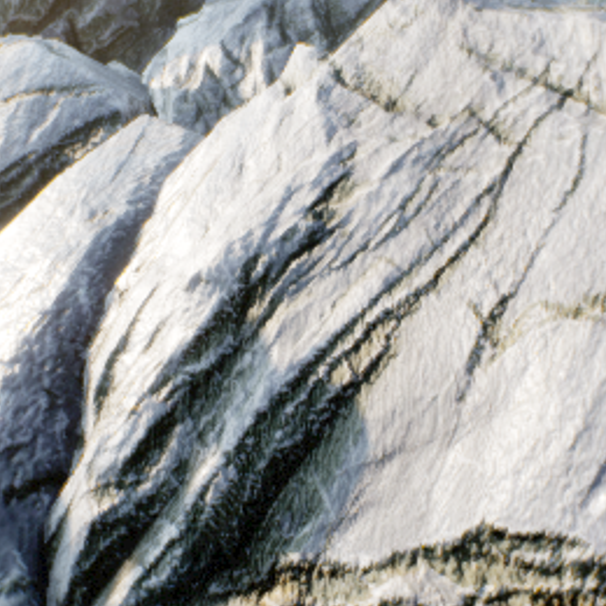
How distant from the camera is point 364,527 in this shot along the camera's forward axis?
128 inches

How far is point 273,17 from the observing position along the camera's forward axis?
11.9 metres

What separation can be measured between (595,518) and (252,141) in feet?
11.7

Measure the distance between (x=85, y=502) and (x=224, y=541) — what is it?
96 centimetres

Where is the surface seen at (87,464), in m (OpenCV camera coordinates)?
(-1.30, 0.97, 4.43)

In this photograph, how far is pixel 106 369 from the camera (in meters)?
4.91

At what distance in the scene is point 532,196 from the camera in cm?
348

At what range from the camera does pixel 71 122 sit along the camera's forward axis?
9.43m

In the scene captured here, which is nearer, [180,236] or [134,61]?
[180,236]

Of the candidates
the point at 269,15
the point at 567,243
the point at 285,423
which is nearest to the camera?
the point at 567,243

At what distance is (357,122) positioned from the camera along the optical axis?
4.62 metres

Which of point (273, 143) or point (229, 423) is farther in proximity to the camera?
point (273, 143)

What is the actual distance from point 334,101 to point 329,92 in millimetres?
136

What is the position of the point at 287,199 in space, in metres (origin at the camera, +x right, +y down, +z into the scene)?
(-0.10, -0.62, 4.40)

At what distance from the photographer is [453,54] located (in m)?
4.42

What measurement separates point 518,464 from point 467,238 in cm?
121

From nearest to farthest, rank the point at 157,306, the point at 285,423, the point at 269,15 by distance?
1. the point at 285,423
2. the point at 157,306
3. the point at 269,15

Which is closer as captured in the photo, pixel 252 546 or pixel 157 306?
pixel 252 546

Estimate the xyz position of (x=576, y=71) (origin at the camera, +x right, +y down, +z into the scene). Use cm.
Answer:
(133, -114, 372)

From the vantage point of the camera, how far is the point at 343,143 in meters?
4.52

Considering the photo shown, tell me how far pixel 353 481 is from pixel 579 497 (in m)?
1.14

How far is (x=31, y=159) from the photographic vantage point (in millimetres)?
9110

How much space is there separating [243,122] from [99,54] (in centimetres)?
1314
